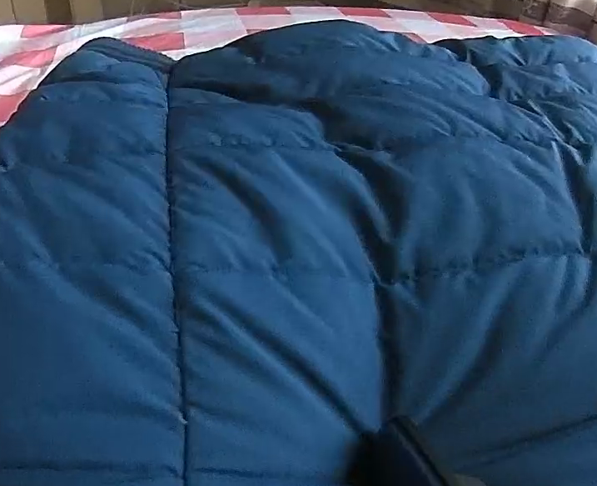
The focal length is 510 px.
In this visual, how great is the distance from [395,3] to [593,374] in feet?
3.243

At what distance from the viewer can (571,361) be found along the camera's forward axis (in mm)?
124

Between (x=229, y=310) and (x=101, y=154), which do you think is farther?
(x=101, y=154)

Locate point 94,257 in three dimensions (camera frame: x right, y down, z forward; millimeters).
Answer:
(-52, 3, 124)

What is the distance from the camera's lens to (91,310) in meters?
0.114

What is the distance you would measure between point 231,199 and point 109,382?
0.064 metres

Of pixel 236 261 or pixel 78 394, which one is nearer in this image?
pixel 78 394

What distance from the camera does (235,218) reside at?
0.142 m

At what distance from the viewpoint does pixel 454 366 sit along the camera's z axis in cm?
12.5

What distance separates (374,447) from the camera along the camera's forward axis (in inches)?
4.39

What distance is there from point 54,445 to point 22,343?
2.7 cm

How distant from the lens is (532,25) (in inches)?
25.75

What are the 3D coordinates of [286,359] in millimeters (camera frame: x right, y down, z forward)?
(-2, 27, 119)

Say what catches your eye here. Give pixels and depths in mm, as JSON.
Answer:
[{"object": "large dark blue quilted coat", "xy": [328, 257], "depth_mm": 139}]

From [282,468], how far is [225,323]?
0.036 m

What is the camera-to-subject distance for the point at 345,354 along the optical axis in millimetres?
123

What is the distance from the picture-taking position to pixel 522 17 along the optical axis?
2.181 ft
